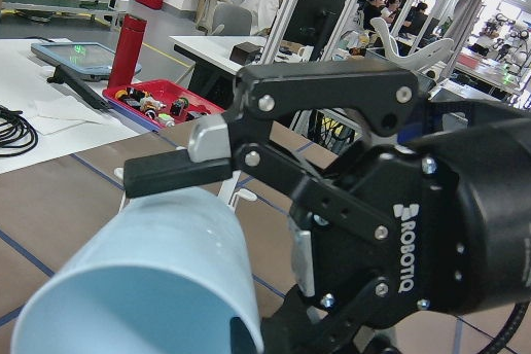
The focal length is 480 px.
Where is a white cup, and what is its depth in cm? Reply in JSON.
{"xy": [136, 312], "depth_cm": 19.4}
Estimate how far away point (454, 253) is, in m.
0.177
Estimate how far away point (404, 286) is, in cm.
19.5
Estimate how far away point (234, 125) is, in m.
0.160
